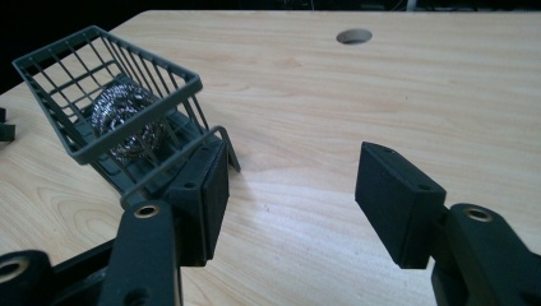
From the spot at [355, 43] to the basket near [58, 43] it is 0.359 metres.
Of the basket near [58, 43] and the spot at [527, 191], the camera is closer to the spot at [527, 191].
Along the camera's viewing axis, the spot at [355, 43] is 0.380 metres out.
